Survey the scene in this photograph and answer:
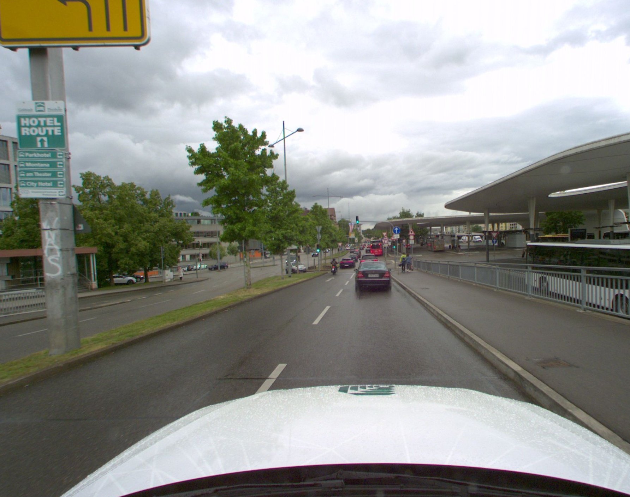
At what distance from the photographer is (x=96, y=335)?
8.02m

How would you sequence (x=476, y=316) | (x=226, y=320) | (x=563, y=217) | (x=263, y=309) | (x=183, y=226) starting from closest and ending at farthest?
1. (x=476, y=316)
2. (x=226, y=320)
3. (x=263, y=309)
4. (x=183, y=226)
5. (x=563, y=217)

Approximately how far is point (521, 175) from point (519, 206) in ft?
71.1

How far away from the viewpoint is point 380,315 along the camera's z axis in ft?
28.9

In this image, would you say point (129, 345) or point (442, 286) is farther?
point (442, 286)

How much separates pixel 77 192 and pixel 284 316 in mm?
36372

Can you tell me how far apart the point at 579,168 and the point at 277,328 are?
61.0 feet

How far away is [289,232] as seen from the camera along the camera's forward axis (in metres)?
25.0

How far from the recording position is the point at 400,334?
661 cm

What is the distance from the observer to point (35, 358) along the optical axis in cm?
610

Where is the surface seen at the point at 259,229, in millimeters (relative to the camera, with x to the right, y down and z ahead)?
(-2480, -893, 16634)

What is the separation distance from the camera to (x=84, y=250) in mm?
32473

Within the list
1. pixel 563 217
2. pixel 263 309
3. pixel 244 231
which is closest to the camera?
pixel 263 309

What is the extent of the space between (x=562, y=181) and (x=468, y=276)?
36.2 ft

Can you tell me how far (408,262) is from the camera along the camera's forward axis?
28.8m

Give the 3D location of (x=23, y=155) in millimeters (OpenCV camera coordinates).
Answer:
(-4558, -1454, 6197)

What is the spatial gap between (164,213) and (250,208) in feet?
113

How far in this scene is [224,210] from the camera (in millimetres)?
16026

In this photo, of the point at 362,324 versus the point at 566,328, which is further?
the point at 362,324

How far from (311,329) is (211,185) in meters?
10.5

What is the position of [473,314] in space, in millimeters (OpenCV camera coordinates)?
(3678, 1497, 7424)

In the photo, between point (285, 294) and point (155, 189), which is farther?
point (155, 189)

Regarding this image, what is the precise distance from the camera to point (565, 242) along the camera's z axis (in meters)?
18.0
